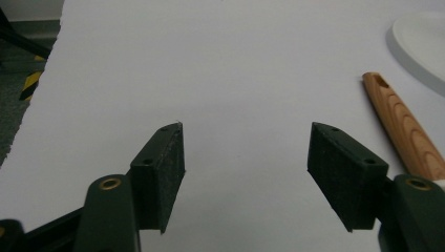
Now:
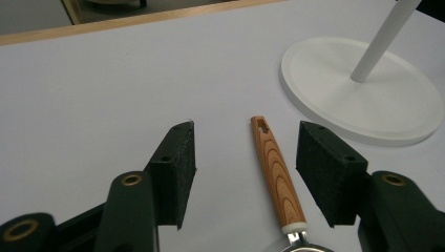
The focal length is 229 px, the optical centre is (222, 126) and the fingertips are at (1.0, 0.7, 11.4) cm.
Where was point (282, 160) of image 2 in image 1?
[413, 114]
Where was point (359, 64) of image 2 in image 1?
out of view
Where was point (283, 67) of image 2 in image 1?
[396, 34]
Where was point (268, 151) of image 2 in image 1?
[394, 105]
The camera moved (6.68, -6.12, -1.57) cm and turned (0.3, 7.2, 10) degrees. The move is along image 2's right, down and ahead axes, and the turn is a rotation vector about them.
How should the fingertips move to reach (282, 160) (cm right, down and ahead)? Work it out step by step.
In image 1: (413, 114)
Lens distortion: small
With the camera's turn undone = (413, 114) rotated by (-0.3, -7.2, -10) degrees = (364, 88)
Shift in x = 364 - 282 = 82 px
Pixels from centre = 364 - 222 = 142 px
Depth = (focal length * move right - pixels from centre * move ahead) / shift = (229 * 6.68 - 142 * (-1.57)) / 82 = (1529.72 - (-222.94)) / 82 = 1752.66 / 82 = 21.4 cm
Right of the camera = (x - centre x) * depth / focal length = (282 - 222) * 21.4 / 229 = 5.6 cm
Down from the camera = (y - centre y) * depth / focal length = (160 - 126) * 21.4 / 229 = 3.2 cm
From the fingertips = (right, down, depth) - fingertips = (5.6, 3.2, 21.4) - (1.0, 0.7, 11.4) = (4.6, 2.5, 10.0) cm
Between the fingers? no
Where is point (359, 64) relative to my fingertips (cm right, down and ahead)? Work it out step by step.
In image 1: out of view, so can't triangulate
Estimated depth: about 29.7 cm
Right of the camera: about 18.0 cm
Down from the camera: about -8.1 cm
From the fingertips = (right, down, depth) - fingertips = (18.0, -8.1, 29.7) - (1.0, 0.7, 11.4) = (17.0, -8.8, 18.3) cm
Between the fingers? no
